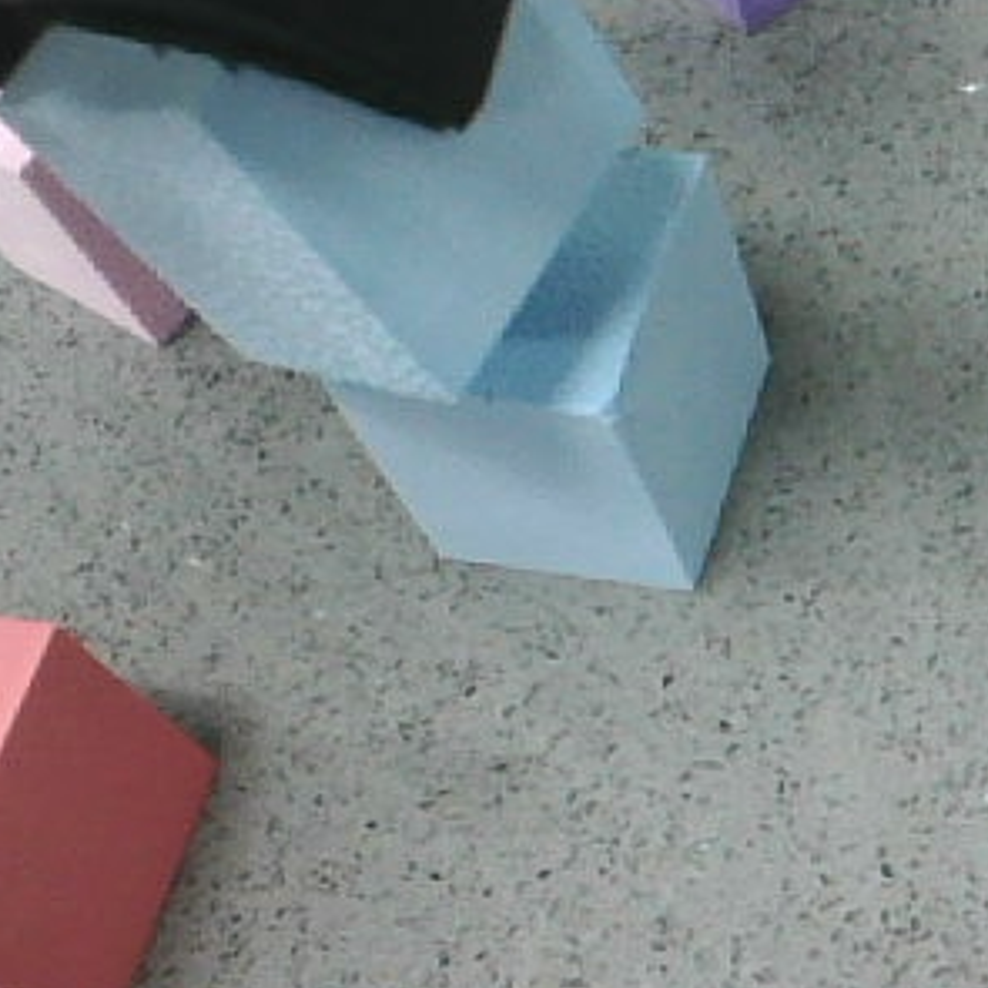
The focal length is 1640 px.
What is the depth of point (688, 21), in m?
0.411
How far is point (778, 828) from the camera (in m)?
0.307
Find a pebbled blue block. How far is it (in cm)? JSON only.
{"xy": [587, 457], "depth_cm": 29.8}
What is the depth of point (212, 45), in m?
0.204
